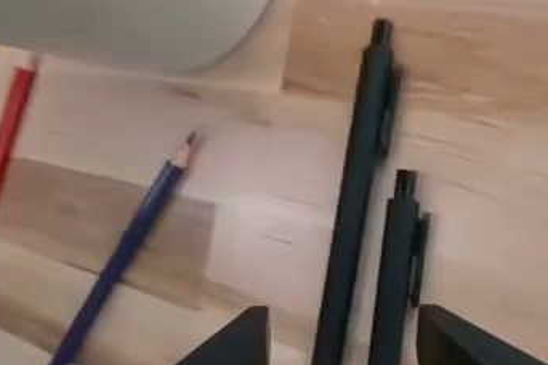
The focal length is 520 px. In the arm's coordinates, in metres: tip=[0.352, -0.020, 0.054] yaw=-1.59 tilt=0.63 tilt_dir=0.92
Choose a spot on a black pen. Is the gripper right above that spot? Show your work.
Black pen: pixel (378, 84)
Going straight down, the gripper lands at: (436, 297)
Offset right in the image ≈ -0.017 m
Offset up in the image ≈ 0.068 m
Image right, in the arm's axes = (cos(yaw), sin(yaw)) = (cos(-1.59), sin(-1.59)) = (-0.019, -1.000)
Image up, in the arm's axes = (-sin(yaw), cos(yaw)) = (1.000, -0.019)
Move = offset right · image right + offset up · image up = -0.017 · (-0.019, -1.000) + 0.068 · (1.000, -0.019) = (0.068, 0.016) m
Goal = tip + move = (0.352, -0.020) + (0.068, 0.016) = (0.420, -0.004) m
Length of the move = √(0.068² + 0.016²) = 0.070 m
Lined up (within 0.02 m)? 0.070 ≥ 0.02, so no
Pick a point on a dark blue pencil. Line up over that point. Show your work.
Dark blue pencil: pixel (161, 189)
Going straight down, the gripper lands at: (436, 297)
Offset right in the image ≈ -0.110 m
Offset up in the image ≈ 0.038 m
Image right, in the arm's axes = (cos(yaw), sin(yaw)) = (cos(-1.59), sin(-1.59)) = (-0.019, -1.000)
Image up, in the arm's axes = (-sin(yaw), cos(yaw)) = (1.000, -0.019)
Move = offset right · image right + offset up · image up = -0.110 · (-0.019, -1.000) + 0.038 · (1.000, -0.019) = (0.040, 0.109) m
Goal = tip + move = (0.352, -0.020) + (0.040, 0.109) = (0.392, 0.089) m
Length of the move = √(0.040² + 0.109²) = 0.116 m
Lined up already (within 0.02 m)? 0.116 ≥ 0.02, so no
